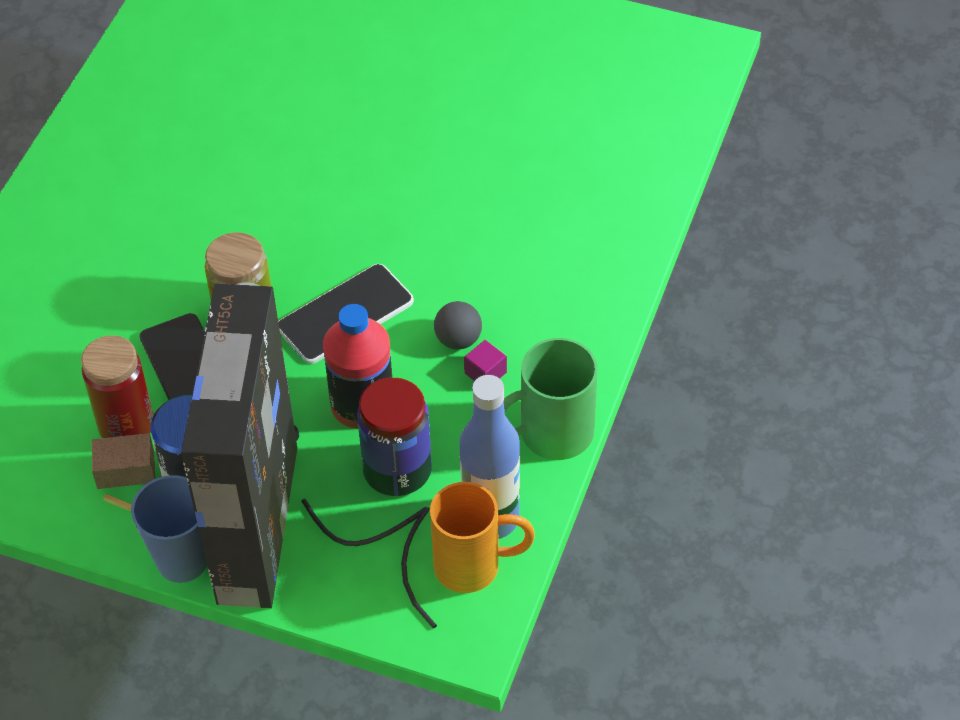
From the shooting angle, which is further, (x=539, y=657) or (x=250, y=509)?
(x=539, y=657)

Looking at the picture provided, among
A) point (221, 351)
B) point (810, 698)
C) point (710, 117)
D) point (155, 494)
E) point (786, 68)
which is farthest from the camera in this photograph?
point (786, 68)

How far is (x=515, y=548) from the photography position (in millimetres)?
2118

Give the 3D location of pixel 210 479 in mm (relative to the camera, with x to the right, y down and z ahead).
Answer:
(-251, 111, 1929)

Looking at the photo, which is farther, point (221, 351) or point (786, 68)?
point (786, 68)

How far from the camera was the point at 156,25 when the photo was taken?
262.1 cm

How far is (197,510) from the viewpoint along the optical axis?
1975mm

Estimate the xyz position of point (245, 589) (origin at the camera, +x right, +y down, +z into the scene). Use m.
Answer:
(-0.236, 0.231, 2.090)

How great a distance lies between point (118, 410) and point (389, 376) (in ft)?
0.94

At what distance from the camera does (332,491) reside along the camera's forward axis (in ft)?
7.22

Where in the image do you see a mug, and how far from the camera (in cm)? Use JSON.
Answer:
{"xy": [557, 416], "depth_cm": 215.5}

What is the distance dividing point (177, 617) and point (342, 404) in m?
0.78

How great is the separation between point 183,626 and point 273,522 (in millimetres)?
827

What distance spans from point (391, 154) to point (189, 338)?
355mm

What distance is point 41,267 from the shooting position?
238.9 centimetres

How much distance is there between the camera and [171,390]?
2.27 metres

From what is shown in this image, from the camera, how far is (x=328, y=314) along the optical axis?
7.650 ft

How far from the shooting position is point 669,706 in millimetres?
2787
